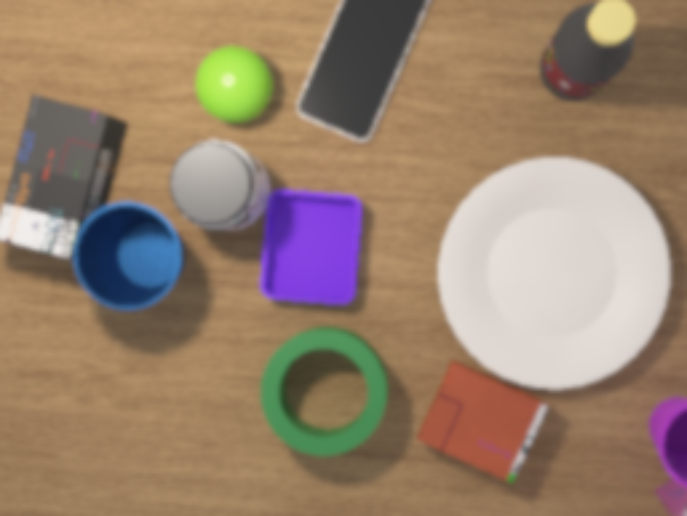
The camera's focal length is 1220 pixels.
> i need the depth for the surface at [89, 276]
About 102.8 centimetres.
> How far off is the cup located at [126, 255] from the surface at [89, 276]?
About 7.3 centimetres.
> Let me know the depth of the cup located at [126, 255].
About 109.5 centimetres.
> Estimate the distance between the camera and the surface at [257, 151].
About 109.1 centimetres.
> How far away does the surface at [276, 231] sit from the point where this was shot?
About 108.7 centimetres.
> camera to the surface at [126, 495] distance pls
About 110.2 centimetres.
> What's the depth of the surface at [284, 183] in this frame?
About 108.9 centimetres.
